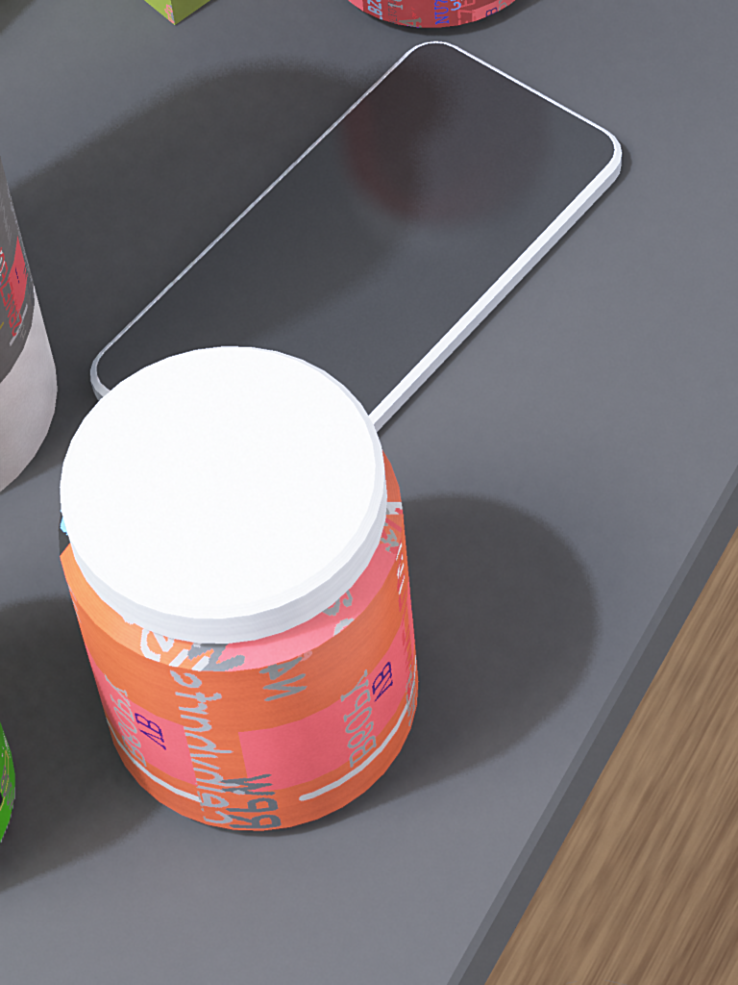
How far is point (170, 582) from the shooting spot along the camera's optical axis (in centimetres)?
62.1

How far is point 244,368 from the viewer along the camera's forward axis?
2.138ft

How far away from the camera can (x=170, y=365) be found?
653 mm

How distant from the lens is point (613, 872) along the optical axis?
1590 millimetres

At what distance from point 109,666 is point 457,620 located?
4.56 inches

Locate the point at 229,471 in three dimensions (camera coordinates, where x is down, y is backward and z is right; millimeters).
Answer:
(-5, -636, -32)

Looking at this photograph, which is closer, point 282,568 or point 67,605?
point 282,568

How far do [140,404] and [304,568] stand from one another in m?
0.060

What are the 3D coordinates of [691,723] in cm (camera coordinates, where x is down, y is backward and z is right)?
(13.5, -163.9, 18.8)

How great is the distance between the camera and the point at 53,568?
0.751m

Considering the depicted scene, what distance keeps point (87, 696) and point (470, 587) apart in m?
0.104

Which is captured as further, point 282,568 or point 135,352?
point 135,352

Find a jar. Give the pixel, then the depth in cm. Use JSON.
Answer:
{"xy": [241, 586], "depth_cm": 61.9}

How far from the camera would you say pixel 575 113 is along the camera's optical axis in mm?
816

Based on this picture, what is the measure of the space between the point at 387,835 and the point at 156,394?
132mm

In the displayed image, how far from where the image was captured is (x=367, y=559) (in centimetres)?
63.4

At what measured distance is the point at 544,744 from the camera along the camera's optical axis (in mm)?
713

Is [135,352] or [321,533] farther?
[135,352]
